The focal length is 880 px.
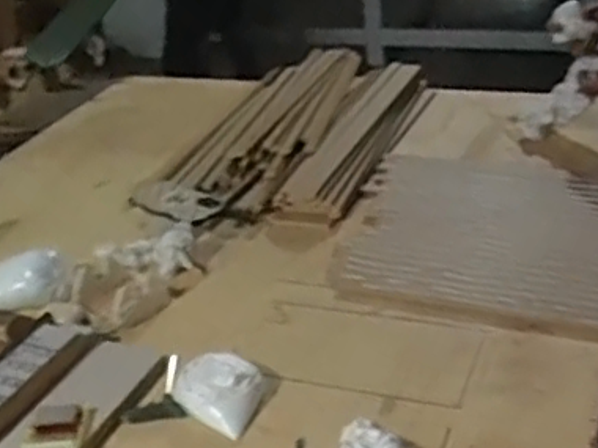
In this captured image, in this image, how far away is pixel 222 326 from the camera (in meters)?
1.21

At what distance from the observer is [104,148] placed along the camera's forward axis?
184.3 centimetres

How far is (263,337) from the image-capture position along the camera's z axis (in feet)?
3.82

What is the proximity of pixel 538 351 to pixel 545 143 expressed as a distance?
597mm

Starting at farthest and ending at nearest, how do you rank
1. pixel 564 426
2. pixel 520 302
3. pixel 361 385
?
1. pixel 520 302
2. pixel 361 385
3. pixel 564 426

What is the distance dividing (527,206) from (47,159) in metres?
0.93

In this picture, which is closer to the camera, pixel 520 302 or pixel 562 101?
pixel 520 302

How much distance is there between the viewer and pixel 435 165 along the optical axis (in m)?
1.56

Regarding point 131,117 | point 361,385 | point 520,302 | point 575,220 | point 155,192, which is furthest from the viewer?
point 131,117

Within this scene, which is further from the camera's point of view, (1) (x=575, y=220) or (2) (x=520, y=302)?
(1) (x=575, y=220)

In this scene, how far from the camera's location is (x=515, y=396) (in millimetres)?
1011

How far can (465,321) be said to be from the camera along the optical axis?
3.734ft

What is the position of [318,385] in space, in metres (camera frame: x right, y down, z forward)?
(0.024, 0.197, 1.066)

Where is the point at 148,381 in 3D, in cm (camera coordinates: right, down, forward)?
(-19.1, 20.0, 111.7)

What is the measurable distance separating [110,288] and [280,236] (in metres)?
0.28

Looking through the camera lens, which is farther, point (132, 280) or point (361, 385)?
point (132, 280)

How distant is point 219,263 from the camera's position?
137.7 centimetres

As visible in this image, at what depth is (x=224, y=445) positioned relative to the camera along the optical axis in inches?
38.77

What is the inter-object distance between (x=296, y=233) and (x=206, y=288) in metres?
0.19

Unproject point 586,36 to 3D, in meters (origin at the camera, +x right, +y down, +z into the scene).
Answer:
(0.517, -0.337, 1.593)

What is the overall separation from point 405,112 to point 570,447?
0.93 meters

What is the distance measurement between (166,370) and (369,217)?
0.46 meters

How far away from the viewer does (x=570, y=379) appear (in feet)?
3.38
